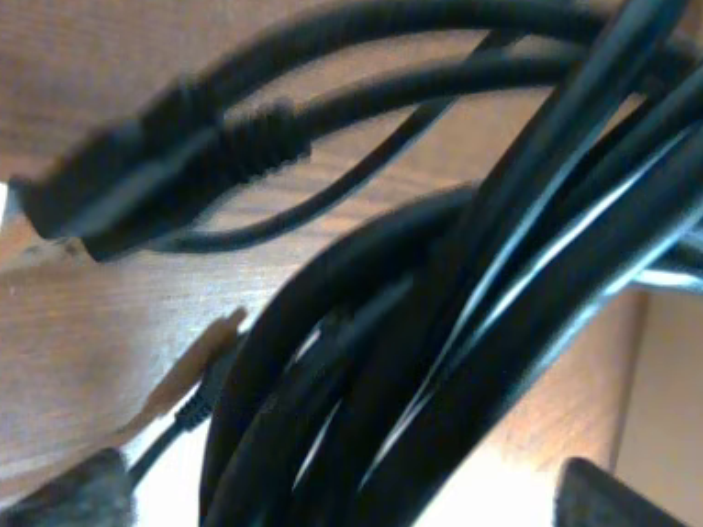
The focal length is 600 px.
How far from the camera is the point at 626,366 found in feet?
2.51

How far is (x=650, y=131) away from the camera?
79 mm

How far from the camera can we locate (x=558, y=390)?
1.873 ft

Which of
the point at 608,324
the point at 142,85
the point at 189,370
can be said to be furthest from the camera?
the point at 608,324

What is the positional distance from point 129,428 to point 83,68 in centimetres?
12.2

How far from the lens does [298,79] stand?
0.24 meters

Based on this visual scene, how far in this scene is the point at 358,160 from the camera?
0.927 ft

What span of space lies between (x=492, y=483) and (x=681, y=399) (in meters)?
0.45

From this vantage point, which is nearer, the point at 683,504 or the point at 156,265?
the point at 156,265

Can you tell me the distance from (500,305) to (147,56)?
0.16 metres

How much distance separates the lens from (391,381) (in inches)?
3.24

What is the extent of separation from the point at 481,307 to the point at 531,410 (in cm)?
48.2

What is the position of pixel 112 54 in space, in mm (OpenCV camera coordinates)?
(-74, -65, 185)

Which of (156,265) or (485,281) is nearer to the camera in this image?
(485,281)

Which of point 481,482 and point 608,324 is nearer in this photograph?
point 481,482

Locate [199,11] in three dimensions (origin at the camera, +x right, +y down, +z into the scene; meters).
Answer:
(-0.052, -0.086, 0.205)

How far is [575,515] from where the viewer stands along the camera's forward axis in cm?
9.0

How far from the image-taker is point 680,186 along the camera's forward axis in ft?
0.26

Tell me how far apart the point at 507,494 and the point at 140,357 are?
1.336 feet

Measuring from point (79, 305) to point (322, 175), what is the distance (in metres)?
0.12

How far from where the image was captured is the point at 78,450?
198mm

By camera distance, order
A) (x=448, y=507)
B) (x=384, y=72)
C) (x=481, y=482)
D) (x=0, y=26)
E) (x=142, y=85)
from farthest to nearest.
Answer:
(x=481, y=482) > (x=448, y=507) > (x=384, y=72) > (x=142, y=85) > (x=0, y=26)

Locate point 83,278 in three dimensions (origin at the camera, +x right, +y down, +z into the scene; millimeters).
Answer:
(-85, 5, 190)
